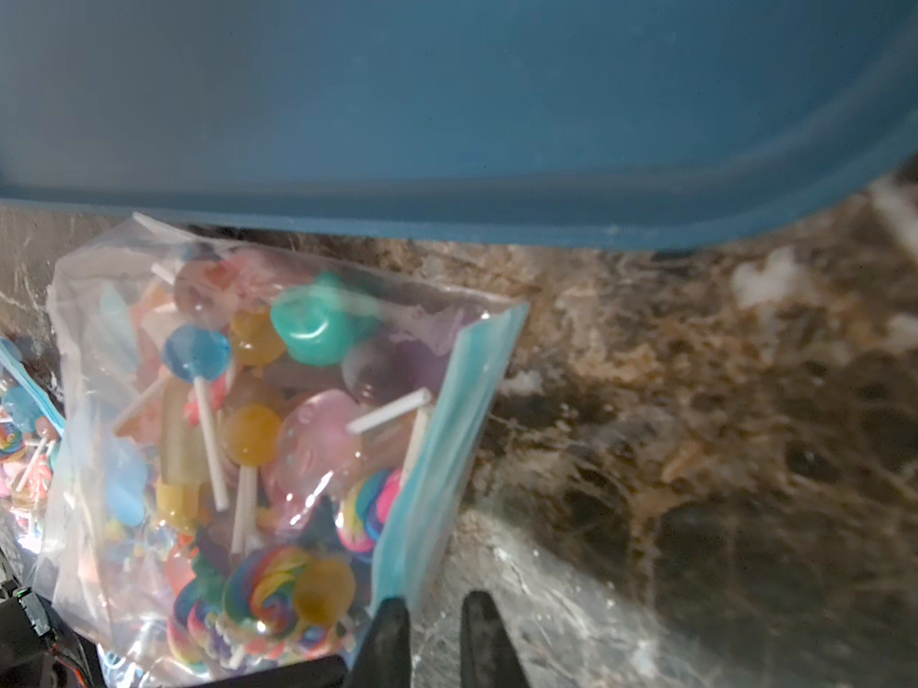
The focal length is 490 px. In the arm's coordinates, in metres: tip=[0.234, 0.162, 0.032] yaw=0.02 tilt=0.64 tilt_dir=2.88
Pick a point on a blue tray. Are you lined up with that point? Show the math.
Blue tray: at (541, 75)
Going straight down, the gripper lands at: (497, 548)
Gap right in the picture ≈ 0.007 m
Gap up in the picture ≈ 0.091 m
Picture right, in the arm's axes = (cos(yaw), sin(yaw)) = (cos(0.02), sin(0.02)) = (1.000, 0.020)
Picture up, in the arm's axes = (-sin(yaw), cos(yaw)) = (-0.020, 1.000)
Move = gap right × picture right + gap up × picture up = 0.007 × (1.000, 0.020) + 0.091 × (-0.020, 1.000) = (0.005, 0.091) m
Goal = tip + move = (0.234, 0.162) + (0.005, 0.091) = (0.239, 0.253) m
Length of the move = √(0.005² + 0.091²) = 0.091 m
Lined up (within 0.02 m)? 0.091 ≥ 0.02, so no
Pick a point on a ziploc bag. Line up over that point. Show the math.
Ziploc bag: at (278, 385)
Going straight down, the gripper lands at: (497, 548)
Gap right in the picture ≈ -0.047 m
Gap up in the picture ≈ 0.033 m
Picture right, in the arm's axes = (cos(yaw), sin(yaw)) = (cos(0.02), sin(0.02)) = (1.000, 0.020)
Picture up, in the arm's axes = (-sin(yaw), cos(yaw)) = (-0.020, 1.000)
Move = gap right × picture right + gap up × picture up = -0.047 × (1.000, 0.020) + 0.033 × (-0.020, 1.000) = (-0.048, 0.032) m
Goal = tip + move = (0.234, 0.162) + (-0.048, 0.032) = (0.186, 0.194) m
Length of the move = √((-0.048)² + 0.032²) = 0.058 m
Already lined up (within 0.02 m)? 0.058 ≥ 0.02, so no
